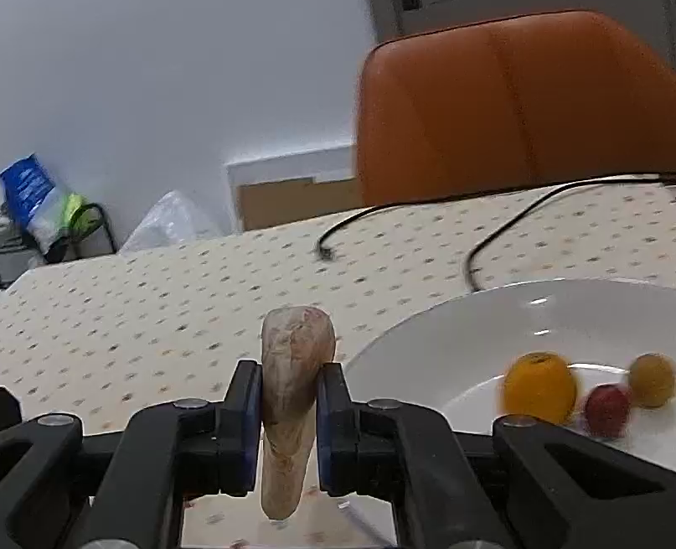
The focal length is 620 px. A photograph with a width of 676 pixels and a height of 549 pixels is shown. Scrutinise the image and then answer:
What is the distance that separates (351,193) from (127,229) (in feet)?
2.609

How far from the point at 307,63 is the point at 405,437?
1772 millimetres

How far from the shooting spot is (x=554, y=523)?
0.066 m

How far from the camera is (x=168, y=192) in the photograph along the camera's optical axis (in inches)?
77.53

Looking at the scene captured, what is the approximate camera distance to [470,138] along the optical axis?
714 millimetres

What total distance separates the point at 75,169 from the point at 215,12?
0.737 meters

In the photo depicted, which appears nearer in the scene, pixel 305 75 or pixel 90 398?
pixel 90 398

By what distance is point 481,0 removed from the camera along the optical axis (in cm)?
158.0

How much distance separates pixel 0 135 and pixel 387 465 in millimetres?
2305

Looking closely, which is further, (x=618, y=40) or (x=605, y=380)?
(x=618, y=40)

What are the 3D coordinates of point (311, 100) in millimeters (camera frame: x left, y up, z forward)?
(76, 509, 1784)

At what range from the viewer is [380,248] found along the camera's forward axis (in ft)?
1.769

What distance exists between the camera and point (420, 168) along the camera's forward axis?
0.674 m

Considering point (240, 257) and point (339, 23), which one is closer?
point (240, 257)

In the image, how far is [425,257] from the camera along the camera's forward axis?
50.1cm

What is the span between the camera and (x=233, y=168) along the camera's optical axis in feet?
6.192

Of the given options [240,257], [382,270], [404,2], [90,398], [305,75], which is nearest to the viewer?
[90,398]

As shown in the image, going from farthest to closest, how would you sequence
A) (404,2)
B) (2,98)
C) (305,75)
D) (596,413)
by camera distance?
(2,98) → (305,75) → (404,2) → (596,413)

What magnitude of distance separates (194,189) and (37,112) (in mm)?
635

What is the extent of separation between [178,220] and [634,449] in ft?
5.437

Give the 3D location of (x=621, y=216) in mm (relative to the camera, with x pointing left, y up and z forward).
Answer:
(-242, 45, 492)

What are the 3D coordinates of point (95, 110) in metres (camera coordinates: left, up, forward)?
(0.791, 0.531, 1.887)

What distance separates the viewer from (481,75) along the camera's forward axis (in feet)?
2.393
